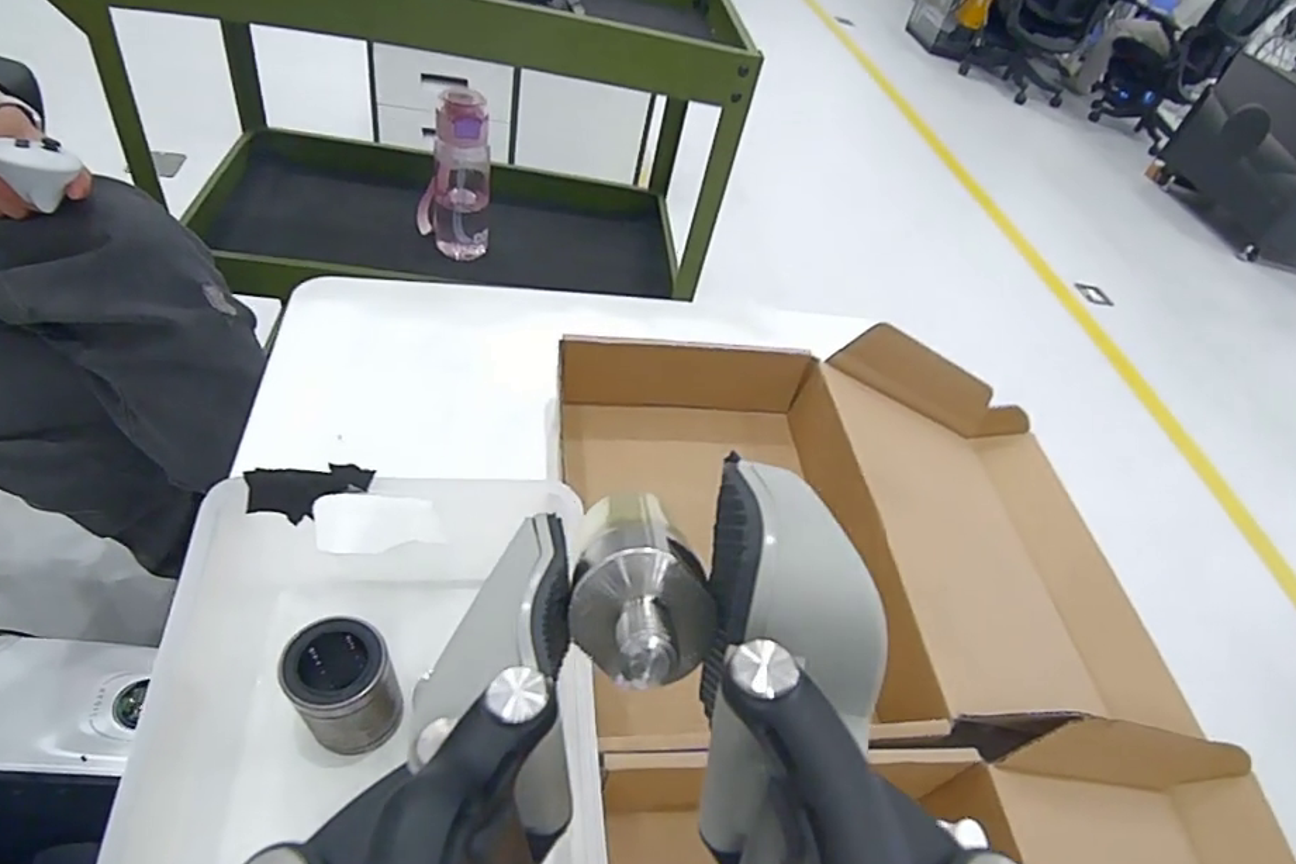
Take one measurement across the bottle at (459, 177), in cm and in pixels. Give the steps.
Physical size ≈ 22.2 cm
Edges: (457, 259), (463, 87)
Size in the image = √((463 − 457)² + (259 − 87)²) = 172 px
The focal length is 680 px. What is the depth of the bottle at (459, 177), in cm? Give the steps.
Distance = focal length × physical size ÷ size in the image = 680 × 22.2 ÷ 172 = 87.8 cm
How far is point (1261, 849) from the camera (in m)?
0.422
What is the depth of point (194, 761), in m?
0.359
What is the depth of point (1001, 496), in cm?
61.5
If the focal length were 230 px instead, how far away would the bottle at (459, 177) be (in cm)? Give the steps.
Distance = focal length × physical size ÷ size in the image = 230 × 22.2 ÷ 172 = 29.7 cm
